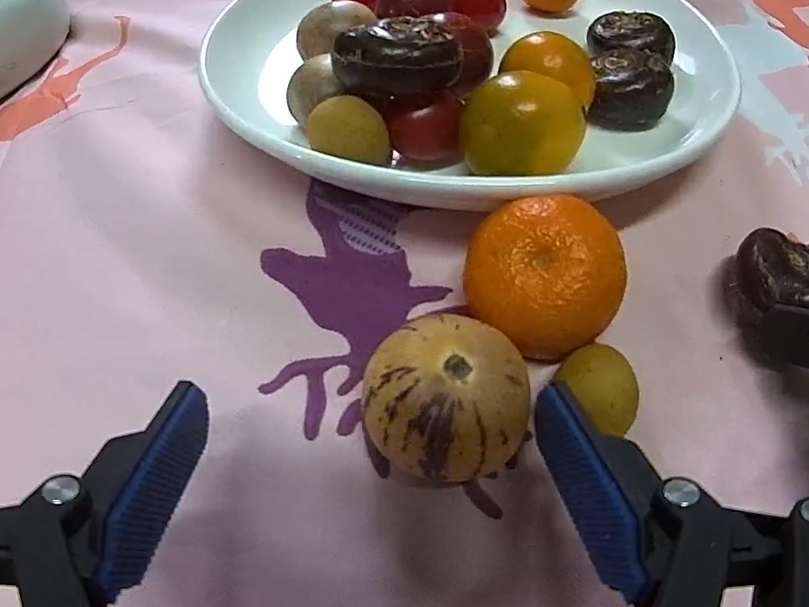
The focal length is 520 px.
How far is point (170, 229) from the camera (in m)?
0.192
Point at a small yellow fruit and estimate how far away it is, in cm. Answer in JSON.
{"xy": [604, 385], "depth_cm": 11.7}
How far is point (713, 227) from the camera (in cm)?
16.9
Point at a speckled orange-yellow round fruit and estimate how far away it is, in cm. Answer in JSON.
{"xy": [445, 382], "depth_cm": 11.0}
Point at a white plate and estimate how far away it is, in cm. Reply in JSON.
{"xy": [249, 59], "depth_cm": 24.0}
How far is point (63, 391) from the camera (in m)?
0.151
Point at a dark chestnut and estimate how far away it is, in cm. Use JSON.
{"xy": [632, 93], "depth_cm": 17.9}
